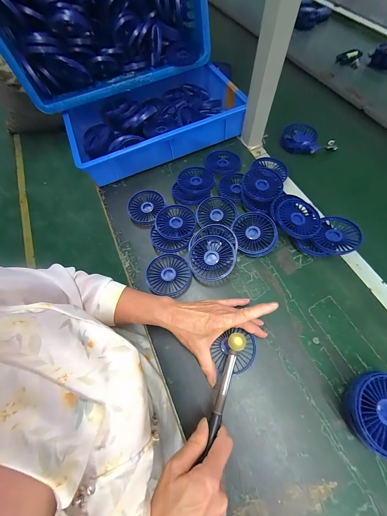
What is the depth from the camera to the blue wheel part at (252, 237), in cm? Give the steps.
Edge pixels: (232, 231), (277, 231)
Real span across the view ≈ 9.2 cm
Span in the image = 277 − 232 = 45 px
Focal length ≈ 210 px
Distance = focal length × real span / span in the image = 210 × 9.2 / 45 = 42.9 cm
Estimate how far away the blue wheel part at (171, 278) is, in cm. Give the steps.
Edge pixels: (145, 275), (192, 275)
Real span across the view ≈ 9.2 cm
Span in the image = 192 − 145 = 47 px
Distance = focal length × real span / span in the image = 210 × 9.2 / 47 = 41.1 cm
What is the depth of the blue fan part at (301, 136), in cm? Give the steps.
Edge pixels: (280, 137), (318, 137)
Real span across the view ≈ 10.0 cm
Span in the image = 318 − 280 = 38 px
Distance = focal length × real span / span in the image = 210 × 10.0 / 38 = 55.3 cm
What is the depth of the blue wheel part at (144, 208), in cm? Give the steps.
Edge pixels: (127, 206), (165, 206)
Real span across the view ≈ 8.9 cm
Span in the image = 165 − 127 = 38 px
Distance = focal length × real span / span in the image = 210 × 8.9 / 38 = 49.2 cm
